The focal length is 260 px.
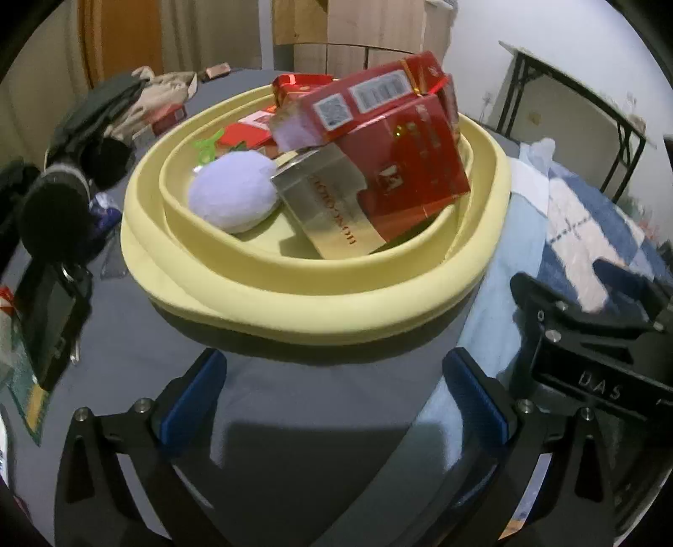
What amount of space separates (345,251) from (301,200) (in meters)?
0.037

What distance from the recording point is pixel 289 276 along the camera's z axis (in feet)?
0.408

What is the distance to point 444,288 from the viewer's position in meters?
0.107

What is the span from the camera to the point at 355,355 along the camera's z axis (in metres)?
0.130

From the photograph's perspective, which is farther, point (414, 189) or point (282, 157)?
point (282, 157)

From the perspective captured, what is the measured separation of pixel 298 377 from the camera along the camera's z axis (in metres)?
0.123

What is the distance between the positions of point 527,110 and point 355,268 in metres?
2.073

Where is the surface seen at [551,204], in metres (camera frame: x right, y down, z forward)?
(0.197, -0.068, 0.170)

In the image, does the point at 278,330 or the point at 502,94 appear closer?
the point at 278,330

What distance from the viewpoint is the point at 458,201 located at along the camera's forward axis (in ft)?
0.497

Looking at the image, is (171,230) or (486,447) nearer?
(486,447)

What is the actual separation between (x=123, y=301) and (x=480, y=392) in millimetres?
217

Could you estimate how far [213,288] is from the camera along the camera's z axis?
0.104 metres

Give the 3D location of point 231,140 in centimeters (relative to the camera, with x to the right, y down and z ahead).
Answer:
(-9.1, -12.0, 19.1)

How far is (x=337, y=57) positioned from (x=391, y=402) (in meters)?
1.902

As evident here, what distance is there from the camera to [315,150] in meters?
0.112

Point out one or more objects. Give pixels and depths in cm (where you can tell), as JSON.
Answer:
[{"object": "white puff", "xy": [234, 197], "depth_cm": 15.0}, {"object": "yellow basin", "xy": [295, 290]}]

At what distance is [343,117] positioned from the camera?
0.107 metres
